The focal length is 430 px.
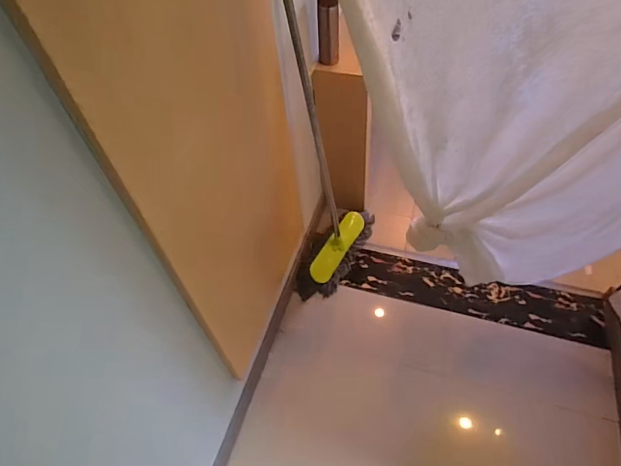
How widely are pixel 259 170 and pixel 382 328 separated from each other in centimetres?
84.1

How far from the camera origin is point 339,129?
176.9 centimetres

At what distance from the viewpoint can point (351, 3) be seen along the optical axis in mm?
865

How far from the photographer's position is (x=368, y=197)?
1.851 m

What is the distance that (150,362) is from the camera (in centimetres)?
99.9

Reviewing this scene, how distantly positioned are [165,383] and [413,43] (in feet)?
3.145

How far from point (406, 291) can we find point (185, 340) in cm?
90.3

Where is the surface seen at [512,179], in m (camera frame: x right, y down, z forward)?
(0.544, -0.144, 1.131)

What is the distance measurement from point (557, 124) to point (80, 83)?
0.992 meters

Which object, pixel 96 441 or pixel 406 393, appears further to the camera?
pixel 406 393

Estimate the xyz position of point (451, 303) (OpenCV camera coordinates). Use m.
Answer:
(0.529, 0.263, 1.605)

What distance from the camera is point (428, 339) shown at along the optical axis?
166.1cm

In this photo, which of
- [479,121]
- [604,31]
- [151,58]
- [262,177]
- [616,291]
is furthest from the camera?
[616,291]

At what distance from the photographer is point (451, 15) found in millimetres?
851

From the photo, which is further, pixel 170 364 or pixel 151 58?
pixel 170 364

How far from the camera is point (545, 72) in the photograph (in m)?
0.921

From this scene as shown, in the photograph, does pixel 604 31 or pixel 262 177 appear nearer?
pixel 604 31

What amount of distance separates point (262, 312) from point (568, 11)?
109.8cm

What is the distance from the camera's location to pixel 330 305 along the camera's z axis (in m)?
1.662

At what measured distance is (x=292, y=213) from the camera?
4.876ft

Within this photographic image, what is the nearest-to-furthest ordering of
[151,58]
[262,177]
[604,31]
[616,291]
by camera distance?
[151,58]
[604,31]
[262,177]
[616,291]

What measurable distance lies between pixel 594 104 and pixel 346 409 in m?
1.227

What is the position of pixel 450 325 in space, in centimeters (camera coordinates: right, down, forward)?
(54.9, 36.2, 168.4)
